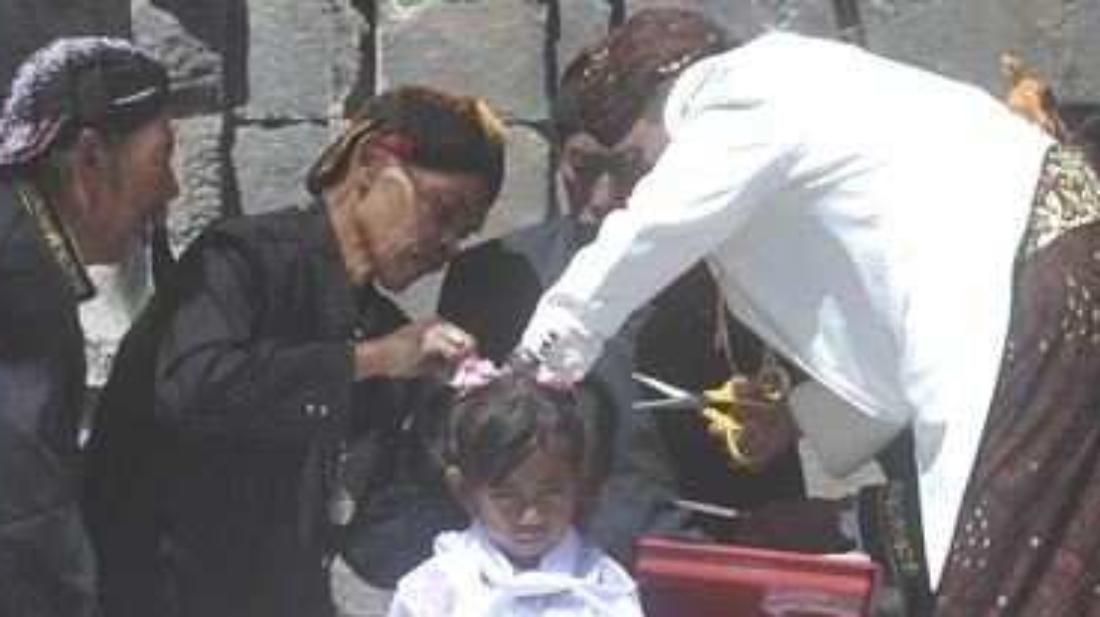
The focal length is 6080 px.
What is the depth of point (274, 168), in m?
13.977
